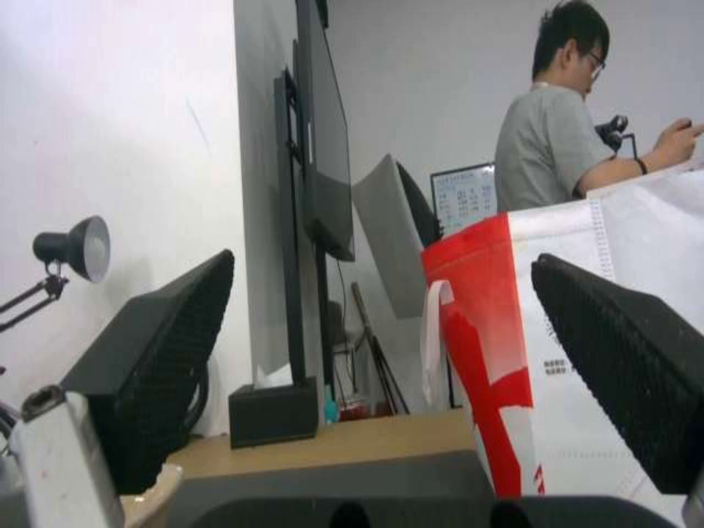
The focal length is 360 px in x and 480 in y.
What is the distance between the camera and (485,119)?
3128mm

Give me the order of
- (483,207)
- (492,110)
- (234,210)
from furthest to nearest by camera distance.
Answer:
(492,110), (483,207), (234,210)

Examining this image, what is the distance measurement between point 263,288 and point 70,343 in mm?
561

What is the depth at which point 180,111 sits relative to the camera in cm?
101.9

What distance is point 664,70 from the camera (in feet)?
9.602

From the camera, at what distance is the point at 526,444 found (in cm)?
37.4

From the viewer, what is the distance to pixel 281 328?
4.039 feet

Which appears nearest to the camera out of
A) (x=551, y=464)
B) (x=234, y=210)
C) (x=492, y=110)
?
(x=551, y=464)

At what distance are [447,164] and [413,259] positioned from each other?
145.6 cm

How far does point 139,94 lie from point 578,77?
4.951 feet

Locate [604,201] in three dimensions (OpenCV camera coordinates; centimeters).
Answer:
(26.8, -5.2, 38.2)

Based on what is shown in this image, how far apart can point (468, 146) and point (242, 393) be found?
9.109 feet

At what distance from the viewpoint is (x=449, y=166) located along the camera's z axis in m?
3.116

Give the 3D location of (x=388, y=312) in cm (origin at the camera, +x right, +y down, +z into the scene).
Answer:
(28.2, 31.9, 313.8)

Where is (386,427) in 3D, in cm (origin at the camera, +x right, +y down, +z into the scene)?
(7.2, 29.5, 85.7)

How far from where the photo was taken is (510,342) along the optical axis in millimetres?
391

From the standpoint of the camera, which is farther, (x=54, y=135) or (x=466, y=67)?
(x=466, y=67)

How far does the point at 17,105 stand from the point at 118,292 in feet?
1.774

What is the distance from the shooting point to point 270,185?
1.229 metres

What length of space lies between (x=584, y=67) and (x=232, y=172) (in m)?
1.294

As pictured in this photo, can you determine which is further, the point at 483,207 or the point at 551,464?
the point at 483,207

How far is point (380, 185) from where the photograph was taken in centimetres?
188.9

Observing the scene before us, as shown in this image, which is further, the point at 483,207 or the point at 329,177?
the point at 483,207
